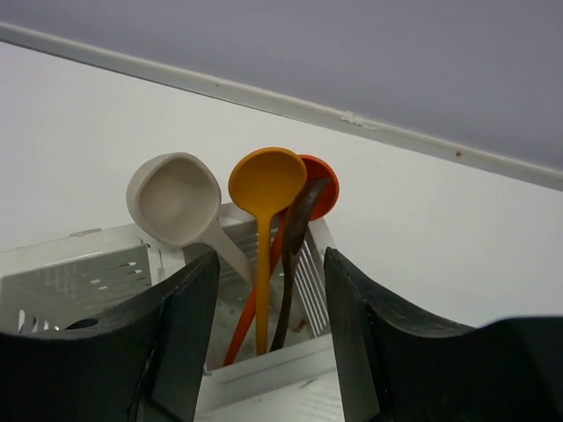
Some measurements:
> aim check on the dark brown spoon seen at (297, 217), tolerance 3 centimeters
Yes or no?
yes
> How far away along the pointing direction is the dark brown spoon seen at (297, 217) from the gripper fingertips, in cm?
3 centimeters
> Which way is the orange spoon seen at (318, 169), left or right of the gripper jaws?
right
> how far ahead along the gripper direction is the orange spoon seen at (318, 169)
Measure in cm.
5 centimeters
